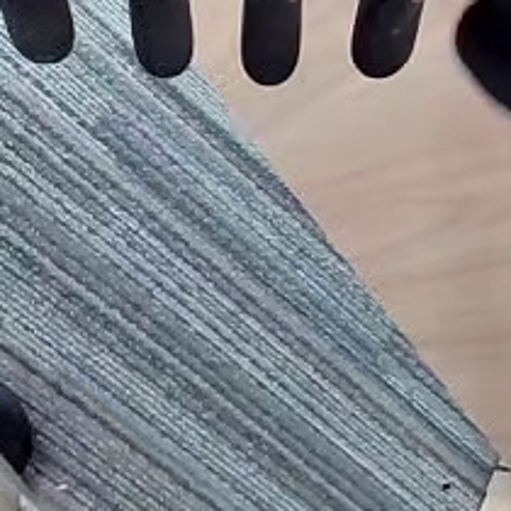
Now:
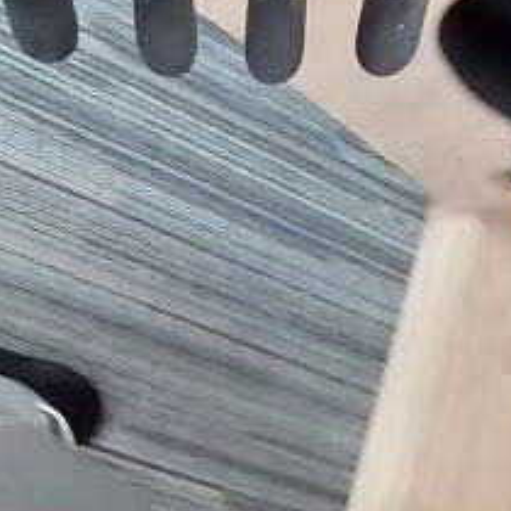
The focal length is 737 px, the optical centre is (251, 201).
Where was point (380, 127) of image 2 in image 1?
[459, 358]
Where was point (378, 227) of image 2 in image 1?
[417, 494]
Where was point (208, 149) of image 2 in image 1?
[208, 326]
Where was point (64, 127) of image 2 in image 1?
[15, 248]
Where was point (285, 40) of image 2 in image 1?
on the gripper
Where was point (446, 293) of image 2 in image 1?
out of view
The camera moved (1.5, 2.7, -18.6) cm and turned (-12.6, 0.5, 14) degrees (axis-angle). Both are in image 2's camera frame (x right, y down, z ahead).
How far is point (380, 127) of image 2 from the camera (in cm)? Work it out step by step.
Same point in image 1: (459, 358)
Lens distortion: small
With the camera's turn undone = (459, 358) rotated by (12.6, -0.5, -14) degrees = (461, 142)
Shift in x = 461 - 380 = 81 px
Pixels from centre = 461 - 251 = 210 px
Depth = (focal length * move right - pixels from centre * move ahead) / shift = (737 * 1.5 - 210 * (-18.6)) / 81 = (1105.5 - (-3906)) / 81 = 5011.5 / 81 = 61.9 cm
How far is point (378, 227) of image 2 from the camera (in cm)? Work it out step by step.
Same point in image 1: (417, 494)
Lens distortion: small
With the camera's turn undone = (417, 494) rotated by (12.6, -0.5, -14) degrees = (445, 276)
Shift in x = 445 - 378 = 67 px
Pixels from centre = 445 - 251 = 194 px
Depth = (focal length * move right - pixels from centre * move ahead) / shift = (737 * 1.5 - 194 * (-18.6)) / 67 = (1105.5 - (-3608.4)) / 67 = 4713.9 / 67 = 70.4 cm
